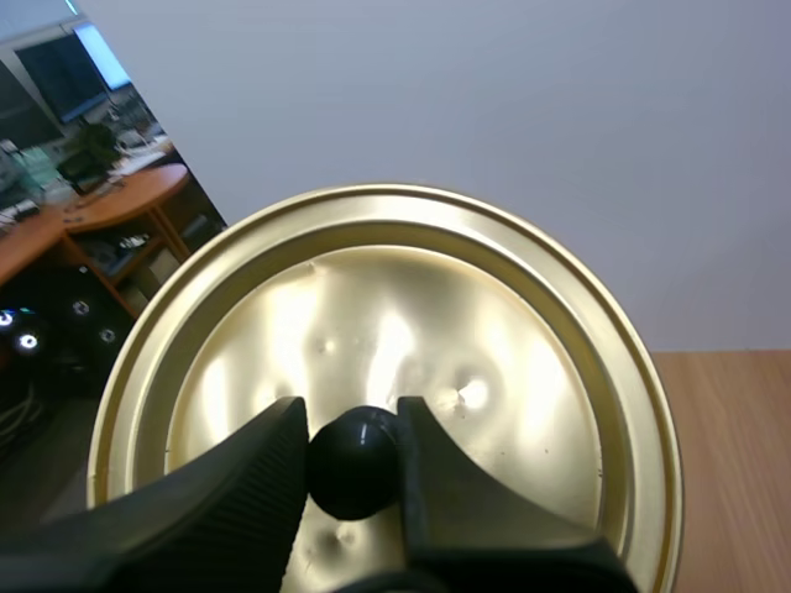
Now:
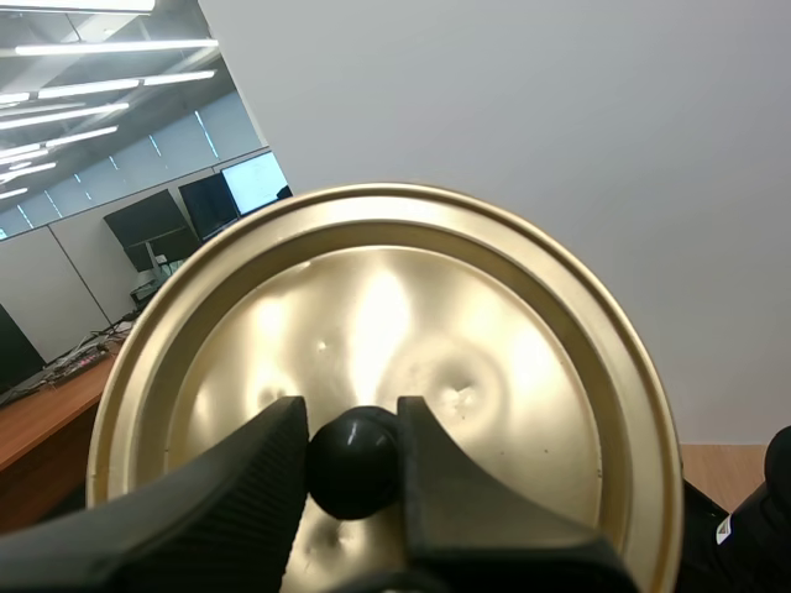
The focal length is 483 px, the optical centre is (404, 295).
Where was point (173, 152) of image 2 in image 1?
out of view
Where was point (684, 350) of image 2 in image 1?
[598, 263]
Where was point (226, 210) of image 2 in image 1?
[89, 83]
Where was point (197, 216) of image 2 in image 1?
[48, 90]
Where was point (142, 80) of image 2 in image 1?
out of view
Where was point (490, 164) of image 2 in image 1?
[379, 34]
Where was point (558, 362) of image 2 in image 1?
moved
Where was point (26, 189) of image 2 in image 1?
out of view
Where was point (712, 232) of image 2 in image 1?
[642, 130]
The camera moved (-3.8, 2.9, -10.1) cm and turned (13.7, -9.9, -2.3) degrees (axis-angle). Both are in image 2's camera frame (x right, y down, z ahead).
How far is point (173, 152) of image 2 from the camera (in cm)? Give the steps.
Match in image 1: out of view, so can't triangulate
Depth ≈ 442.1 cm
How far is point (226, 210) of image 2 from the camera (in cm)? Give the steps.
Match in image 1: (89, 83)
Lens distortion: small
With the camera's turn undone = (89, 83) rotated by (-13.7, 9.9, 2.3) degrees = (219, 213)
Disparity in x = 219 − 226 = -7 px, too small to triangulate
Depth ≈ 349.8 cm
